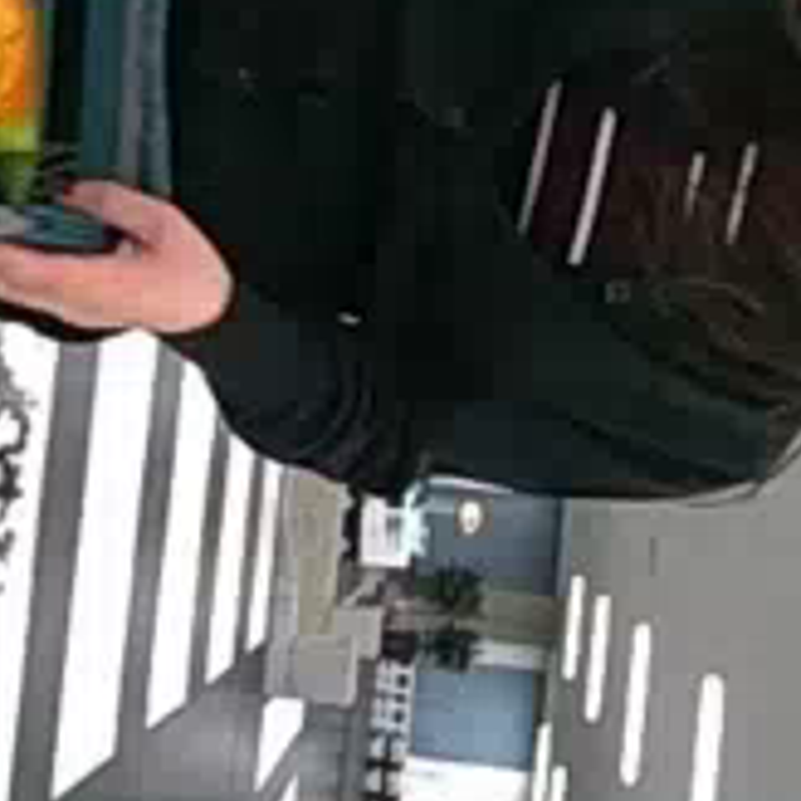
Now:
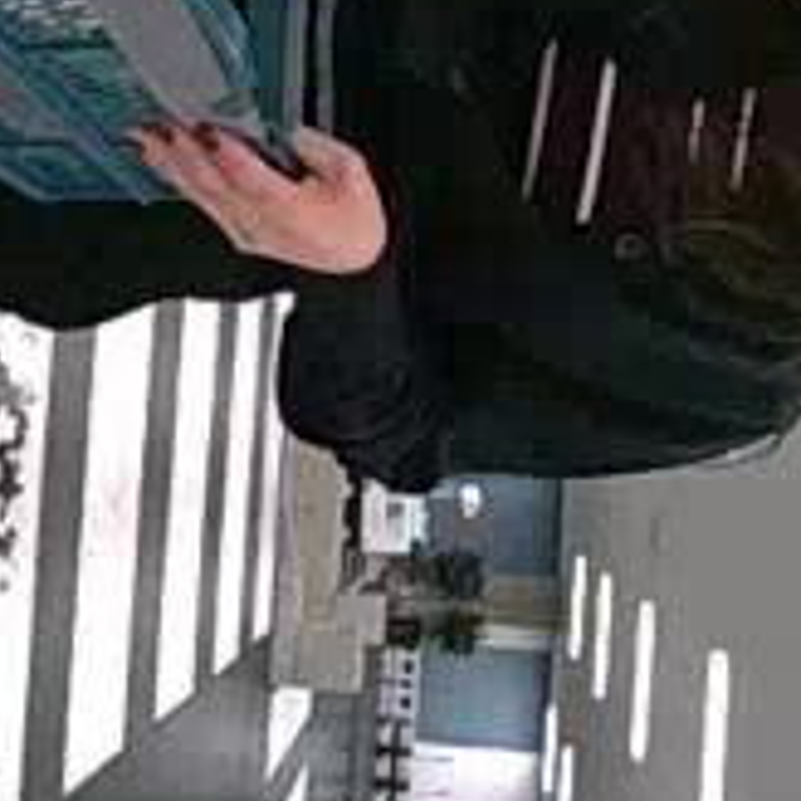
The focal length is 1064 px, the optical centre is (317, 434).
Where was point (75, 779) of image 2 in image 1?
[64, 783]
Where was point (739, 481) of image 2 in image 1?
[739, 507]
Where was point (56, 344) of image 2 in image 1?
[60, 350]
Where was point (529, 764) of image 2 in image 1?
[521, 782]
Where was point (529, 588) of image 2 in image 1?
[526, 606]
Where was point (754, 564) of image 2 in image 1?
[751, 591]
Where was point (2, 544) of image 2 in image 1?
out of view
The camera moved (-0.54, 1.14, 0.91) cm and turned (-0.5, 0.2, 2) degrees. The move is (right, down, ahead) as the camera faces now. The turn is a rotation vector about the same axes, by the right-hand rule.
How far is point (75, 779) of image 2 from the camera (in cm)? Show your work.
Same point in image 1: (64, 783)
Lens distortion: small
Without the rotation = (64, 783) rotated by (0.5, -0.2, -2) degrees = (73, 782)
Parallax in y = 782 - 779 = 3 px, too small to triangulate
Depth by eye ≈ 315.8 cm
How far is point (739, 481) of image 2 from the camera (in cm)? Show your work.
Same point in image 1: (739, 507)
Lens distortion: small
Without the rotation = (739, 507) rotated by (0.5, -0.2, -2) degrees = (737, 483)
Parallax in x = 737 - 739 = -2 px, too small to triangulate
Depth by eye ≈ 607.6 cm
